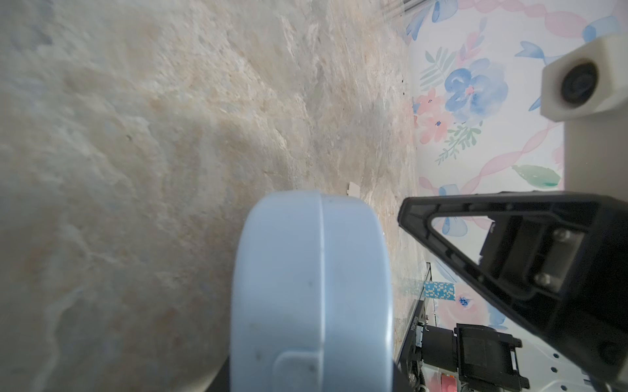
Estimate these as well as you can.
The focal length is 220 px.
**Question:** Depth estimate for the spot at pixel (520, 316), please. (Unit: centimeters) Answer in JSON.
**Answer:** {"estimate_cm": 10.4}

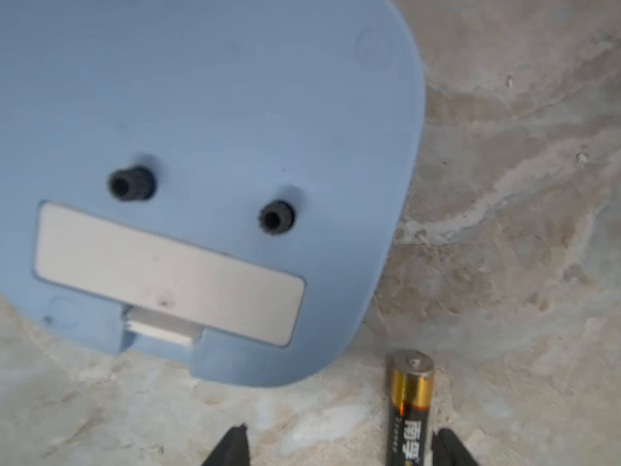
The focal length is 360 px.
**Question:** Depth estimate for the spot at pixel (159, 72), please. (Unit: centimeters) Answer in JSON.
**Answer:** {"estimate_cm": 7.6}

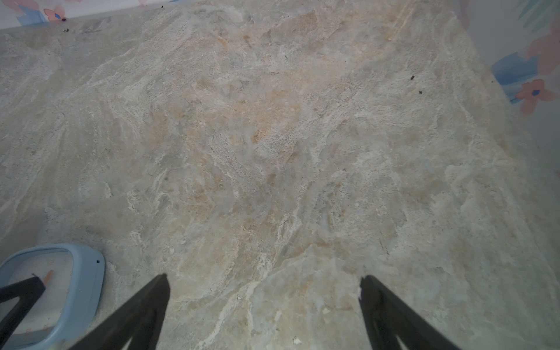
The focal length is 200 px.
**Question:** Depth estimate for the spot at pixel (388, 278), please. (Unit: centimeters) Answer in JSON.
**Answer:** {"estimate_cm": 23.4}

